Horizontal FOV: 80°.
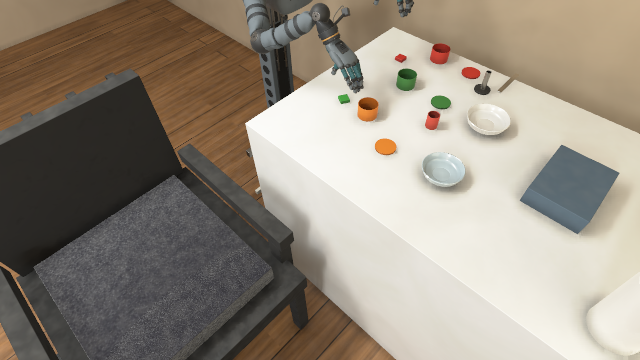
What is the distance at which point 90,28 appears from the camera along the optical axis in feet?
11.19

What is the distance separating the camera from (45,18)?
10.898 ft

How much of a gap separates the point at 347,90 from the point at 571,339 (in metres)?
0.98

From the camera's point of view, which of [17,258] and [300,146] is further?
[17,258]

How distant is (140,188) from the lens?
1.54 m

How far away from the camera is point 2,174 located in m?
1.13

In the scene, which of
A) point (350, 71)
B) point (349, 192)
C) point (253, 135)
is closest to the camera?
point (349, 192)

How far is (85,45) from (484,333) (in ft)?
11.97

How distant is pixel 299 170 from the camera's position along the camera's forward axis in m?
1.20

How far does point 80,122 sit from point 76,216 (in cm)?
38.3

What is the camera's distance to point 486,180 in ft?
3.65

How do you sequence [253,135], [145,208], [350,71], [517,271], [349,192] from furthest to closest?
[145,208] → [253,135] → [350,71] → [349,192] → [517,271]

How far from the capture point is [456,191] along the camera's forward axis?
109.0 centimetres

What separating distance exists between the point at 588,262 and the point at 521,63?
1.00 m

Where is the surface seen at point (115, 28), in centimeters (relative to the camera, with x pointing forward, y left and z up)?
(340.0, 183.0, 135.6)

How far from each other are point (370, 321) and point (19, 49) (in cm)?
362.9

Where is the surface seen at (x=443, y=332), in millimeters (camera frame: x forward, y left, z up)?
(1152, -374, -462)

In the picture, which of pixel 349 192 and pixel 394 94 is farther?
pixel 394 94

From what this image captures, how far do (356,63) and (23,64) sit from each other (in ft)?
10.47

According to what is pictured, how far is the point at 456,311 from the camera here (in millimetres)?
1022

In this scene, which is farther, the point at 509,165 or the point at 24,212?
the point at 24,212

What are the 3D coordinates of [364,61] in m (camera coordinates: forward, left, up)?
(1.498, -0.176, 0.467)

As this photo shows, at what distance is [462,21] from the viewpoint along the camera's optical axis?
1707mm
